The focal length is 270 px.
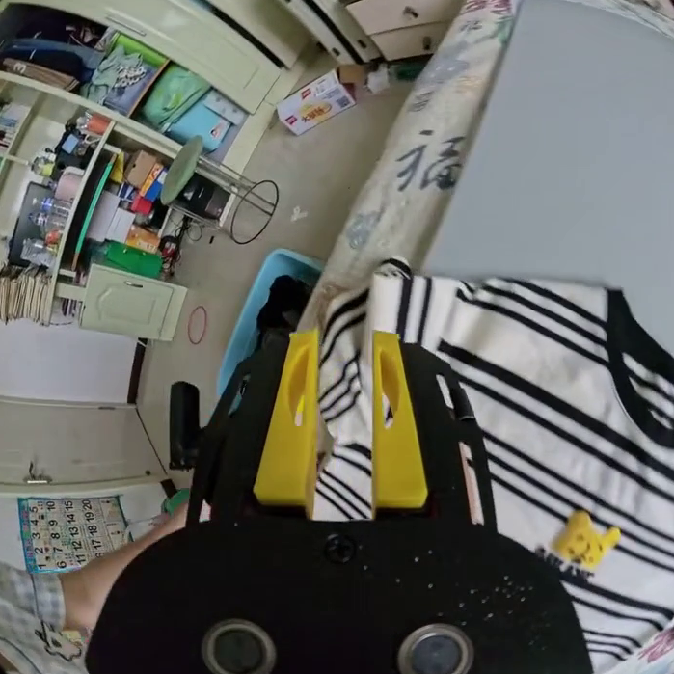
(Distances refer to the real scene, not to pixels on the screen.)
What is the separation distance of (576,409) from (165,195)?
144.0cm

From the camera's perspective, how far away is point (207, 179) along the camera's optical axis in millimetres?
1310

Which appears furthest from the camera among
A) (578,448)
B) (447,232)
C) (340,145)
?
(340,145)

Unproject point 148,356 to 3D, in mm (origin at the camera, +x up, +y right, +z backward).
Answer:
(-161, -1618, -1998)

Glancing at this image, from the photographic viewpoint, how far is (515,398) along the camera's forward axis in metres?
0.212

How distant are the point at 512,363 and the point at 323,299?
26.8 centimetres

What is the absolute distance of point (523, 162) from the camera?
23.5 cm

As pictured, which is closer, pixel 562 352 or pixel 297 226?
pixel 562 352

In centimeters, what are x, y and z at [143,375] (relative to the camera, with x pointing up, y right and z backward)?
(-33.8, -172.7, -205.0)

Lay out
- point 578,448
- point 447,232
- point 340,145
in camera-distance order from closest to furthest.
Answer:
point 578,448 < point 447,232 < point 340,145

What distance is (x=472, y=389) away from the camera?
23.4cm

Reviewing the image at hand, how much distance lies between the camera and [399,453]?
2.65 inches

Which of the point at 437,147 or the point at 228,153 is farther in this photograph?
the point at 228,153

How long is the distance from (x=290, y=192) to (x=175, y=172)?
0.539 meters

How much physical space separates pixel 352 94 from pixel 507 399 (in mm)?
1427

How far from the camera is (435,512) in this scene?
0.054 metres

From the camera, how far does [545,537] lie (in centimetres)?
16.8

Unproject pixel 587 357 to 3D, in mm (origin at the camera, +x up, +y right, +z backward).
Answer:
(-18, 226, -180)

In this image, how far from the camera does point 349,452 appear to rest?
304 millimetres

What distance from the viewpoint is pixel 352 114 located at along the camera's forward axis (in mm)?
1020

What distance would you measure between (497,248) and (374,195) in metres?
0.207

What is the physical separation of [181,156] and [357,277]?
1.193 metres

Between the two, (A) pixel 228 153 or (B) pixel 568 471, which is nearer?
(B) pixel 568 471
